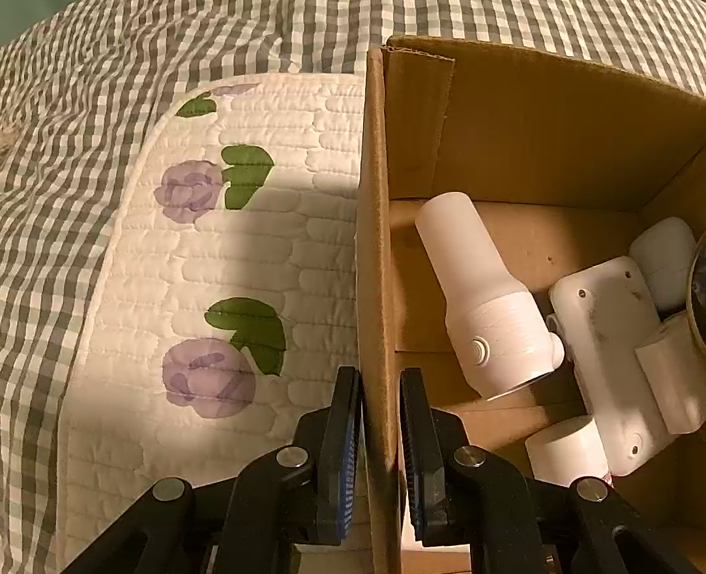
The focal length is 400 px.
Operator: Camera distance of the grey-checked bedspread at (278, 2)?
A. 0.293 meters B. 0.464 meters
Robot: A.
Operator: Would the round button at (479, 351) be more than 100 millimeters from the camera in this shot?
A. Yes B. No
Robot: A.
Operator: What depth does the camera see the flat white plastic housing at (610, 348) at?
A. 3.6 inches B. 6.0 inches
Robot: B.
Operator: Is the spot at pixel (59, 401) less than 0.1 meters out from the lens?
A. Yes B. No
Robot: B.
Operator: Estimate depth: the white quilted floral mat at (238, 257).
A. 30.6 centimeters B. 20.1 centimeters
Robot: B.
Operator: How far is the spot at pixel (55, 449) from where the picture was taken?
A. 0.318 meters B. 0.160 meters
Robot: B.
